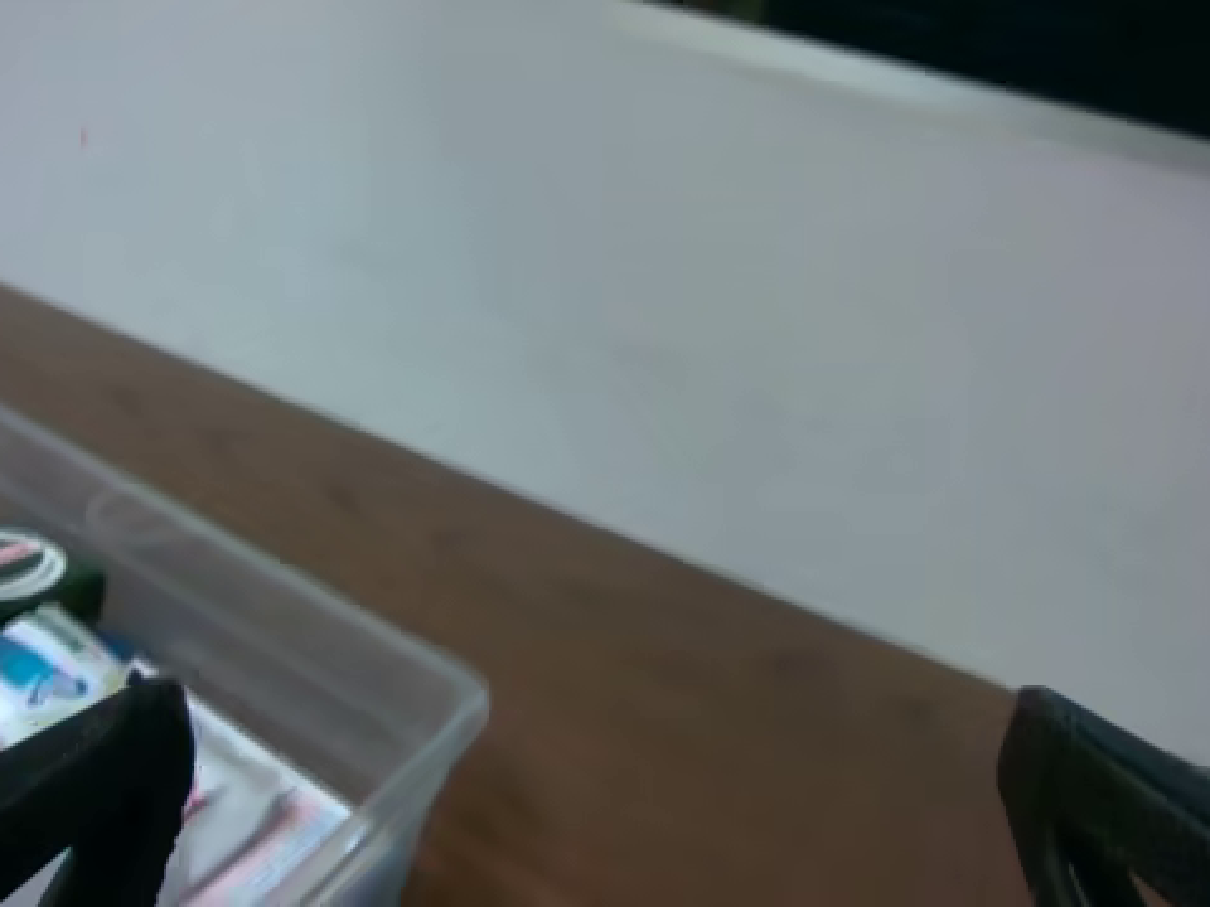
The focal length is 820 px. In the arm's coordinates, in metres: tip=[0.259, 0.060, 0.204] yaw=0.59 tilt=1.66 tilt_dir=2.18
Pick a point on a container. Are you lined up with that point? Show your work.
Container: at (354, 696)
Going straight down, the gripper lands: below the picture
Gap right in the picture ~ -0.063 m
Gap up in the picture ~ 0.184 m
Picture right, in the arm's axes = (cos(yaw), sin(yaw)) = (cos(0.59), sin(0.59)) = (0.831, 0.556)
Picture up, in the arm's axes = (-sin(yaw), cos(yaw)) = (-0.556, 0.831)
Move = gap right * picture right + gap up * picture up = -0.063 * (0.831, 0.556) + 0.184 * (-0.556, 0.831) = (-0.155, 0.118) m
Goal = tip + move = (0.259, 0.060) + (-0.155, 0.118) = (0.104, 0.178) m
Distance to move = sqrt((-0.155)**2 + 0.118**2) = 0.195 m
Lined up (within 0.02 m)? 0.195 >= 0.02, so no
